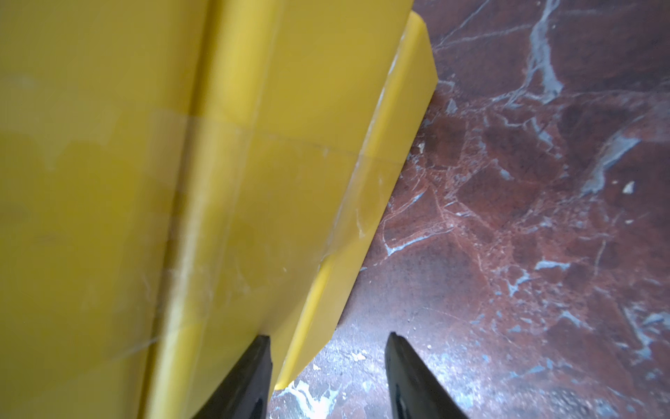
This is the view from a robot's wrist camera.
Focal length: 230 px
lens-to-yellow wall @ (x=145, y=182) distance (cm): 4.9
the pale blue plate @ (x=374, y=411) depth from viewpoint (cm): no pale blue plate in this image
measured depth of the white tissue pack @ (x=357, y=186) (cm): white tissue pack not found
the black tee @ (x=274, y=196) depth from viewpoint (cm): not in the image
